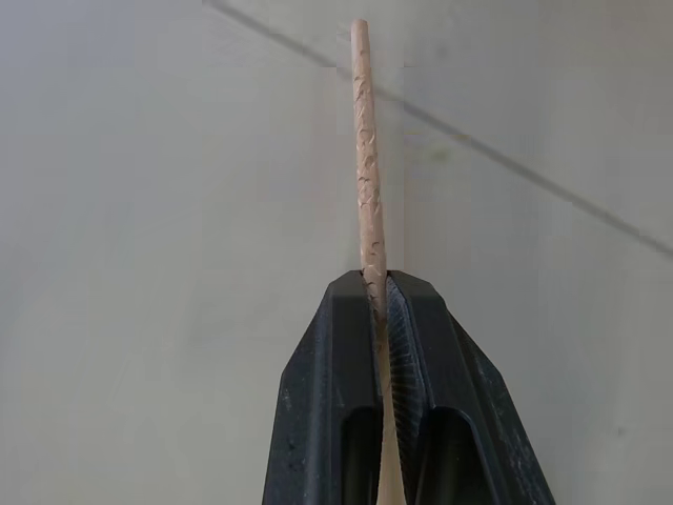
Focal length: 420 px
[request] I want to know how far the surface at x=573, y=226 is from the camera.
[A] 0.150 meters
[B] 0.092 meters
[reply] A
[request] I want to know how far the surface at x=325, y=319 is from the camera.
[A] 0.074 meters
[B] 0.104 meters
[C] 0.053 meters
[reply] A
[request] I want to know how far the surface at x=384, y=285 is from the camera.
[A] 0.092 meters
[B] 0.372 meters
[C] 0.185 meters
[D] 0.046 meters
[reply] A
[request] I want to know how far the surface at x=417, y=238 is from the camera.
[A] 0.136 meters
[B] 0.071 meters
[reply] A
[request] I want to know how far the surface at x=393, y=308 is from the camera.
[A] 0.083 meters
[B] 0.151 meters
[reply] A
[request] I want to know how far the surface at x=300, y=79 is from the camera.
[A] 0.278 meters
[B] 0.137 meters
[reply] B
